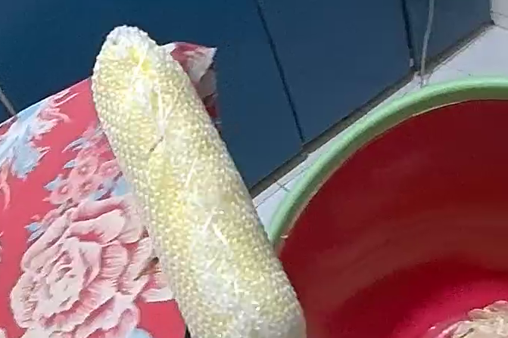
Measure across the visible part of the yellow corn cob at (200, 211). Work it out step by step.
Real span ~ 2.0 cm
Endpoints: (149, 235), (247, 190)
Span in pixels = sqrt((247 - 149)**2 + (235 - 190)**2) = 108 px
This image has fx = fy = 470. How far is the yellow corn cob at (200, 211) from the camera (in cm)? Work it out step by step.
Distance from the camera = focal length * real span / span in pixels = 470 * 2.0 / 108 = 8.7 cm
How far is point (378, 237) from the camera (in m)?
0.33
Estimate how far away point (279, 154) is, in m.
1.01
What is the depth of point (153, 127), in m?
0.09
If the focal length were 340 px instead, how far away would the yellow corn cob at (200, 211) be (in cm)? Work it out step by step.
Distance from the camera = focal length * real span / span in pixels = 340 * 2.0 / 108 = 6.3 cm
